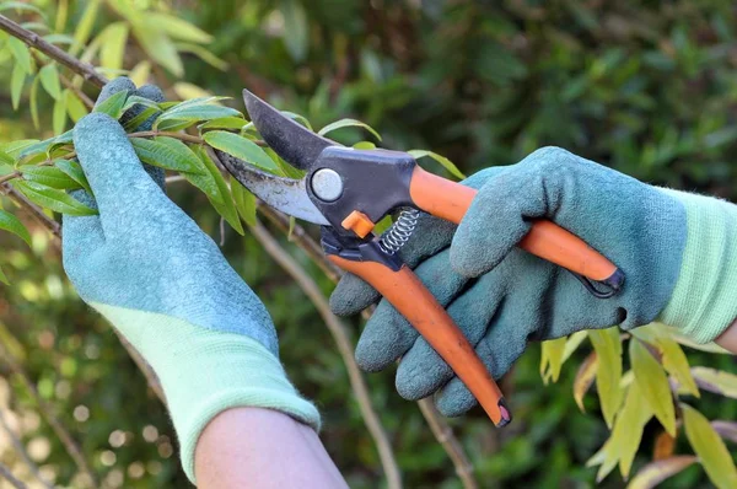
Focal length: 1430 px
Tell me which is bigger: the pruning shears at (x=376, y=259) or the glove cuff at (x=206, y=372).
pruning shears
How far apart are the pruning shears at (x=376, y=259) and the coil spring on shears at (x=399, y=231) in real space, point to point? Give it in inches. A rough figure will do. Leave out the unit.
1
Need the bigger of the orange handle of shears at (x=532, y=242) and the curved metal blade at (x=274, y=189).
orange handle of shears
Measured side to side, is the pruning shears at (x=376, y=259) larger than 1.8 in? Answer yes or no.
yes
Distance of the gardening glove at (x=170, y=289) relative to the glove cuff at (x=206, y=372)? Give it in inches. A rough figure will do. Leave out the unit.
2
